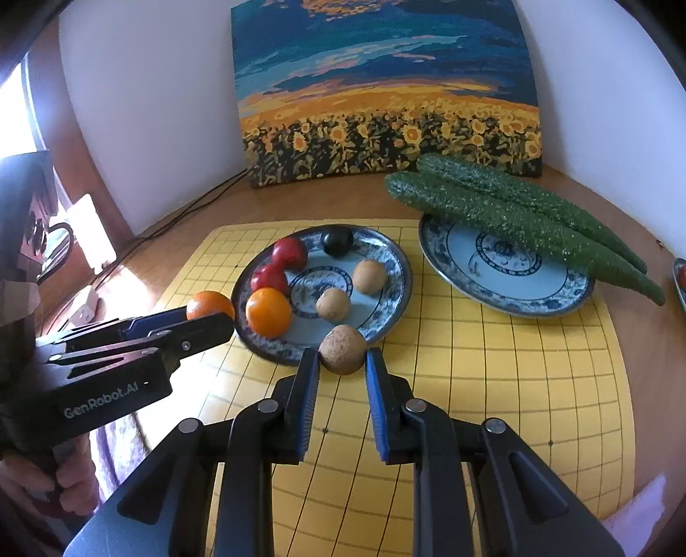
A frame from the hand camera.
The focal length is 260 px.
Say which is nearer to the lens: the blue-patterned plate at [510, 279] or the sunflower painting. the blue-patterned plate
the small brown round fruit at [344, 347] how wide 2.1 centimeters
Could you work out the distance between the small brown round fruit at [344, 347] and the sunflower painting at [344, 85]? 37.9 centimeters
